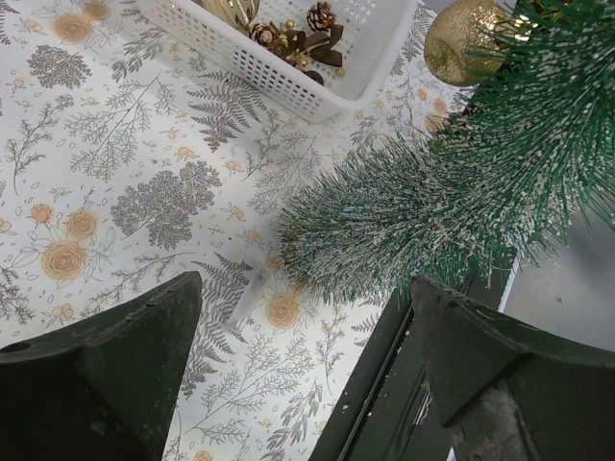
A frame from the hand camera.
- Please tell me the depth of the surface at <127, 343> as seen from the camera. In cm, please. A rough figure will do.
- That's 9 cm.
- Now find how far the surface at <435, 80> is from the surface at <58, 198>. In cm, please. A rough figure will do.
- Around 60 cm.
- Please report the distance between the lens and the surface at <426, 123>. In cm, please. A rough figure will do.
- 62 cm, roughly.
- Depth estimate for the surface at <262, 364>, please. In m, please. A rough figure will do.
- The camera is 0.42 m from the surface at <262, 364>.
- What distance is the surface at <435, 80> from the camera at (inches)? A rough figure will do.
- Roughly 26 in from the viewpoint.
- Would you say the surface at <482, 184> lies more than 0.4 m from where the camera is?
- no
